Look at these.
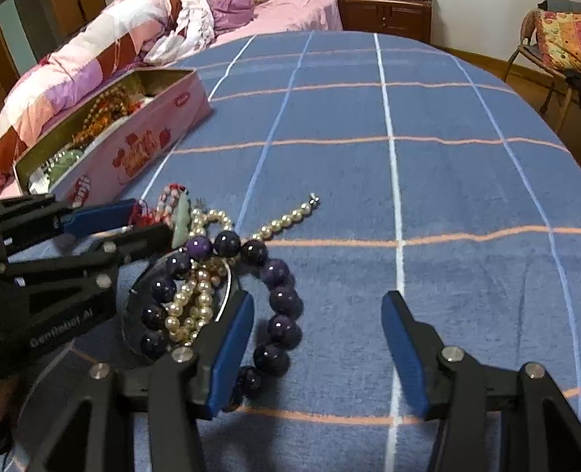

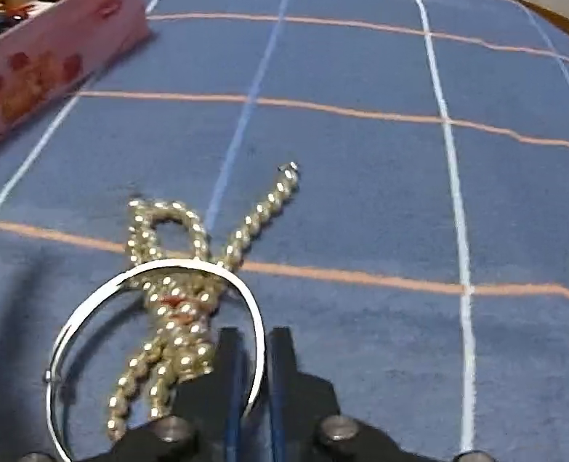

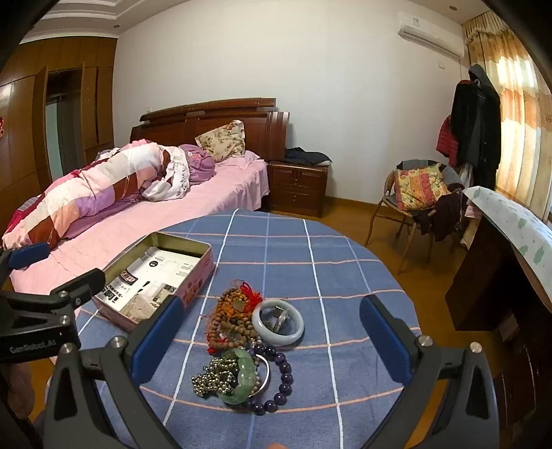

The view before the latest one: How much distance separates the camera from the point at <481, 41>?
10 inches.
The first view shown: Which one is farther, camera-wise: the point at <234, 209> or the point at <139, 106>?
the point at <139, 106>
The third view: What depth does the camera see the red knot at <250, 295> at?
12 inches.
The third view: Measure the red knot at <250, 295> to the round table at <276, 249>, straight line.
roughly 6 inches
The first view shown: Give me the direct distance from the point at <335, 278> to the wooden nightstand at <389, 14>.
Close to 67 inches.
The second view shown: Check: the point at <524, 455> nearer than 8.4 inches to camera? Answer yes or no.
Yes
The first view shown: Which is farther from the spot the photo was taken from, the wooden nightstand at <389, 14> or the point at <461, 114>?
The wooden nightstand at <389, 14> is more distant.
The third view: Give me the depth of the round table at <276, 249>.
17 inches, roughly.
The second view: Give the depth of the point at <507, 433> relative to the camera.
Looks like 4 inches.
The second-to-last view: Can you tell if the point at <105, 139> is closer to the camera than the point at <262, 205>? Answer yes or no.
No
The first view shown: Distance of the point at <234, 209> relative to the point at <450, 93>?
Somewhere around 9 inches.
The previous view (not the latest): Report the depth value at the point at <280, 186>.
I'd estimate 7 inches.
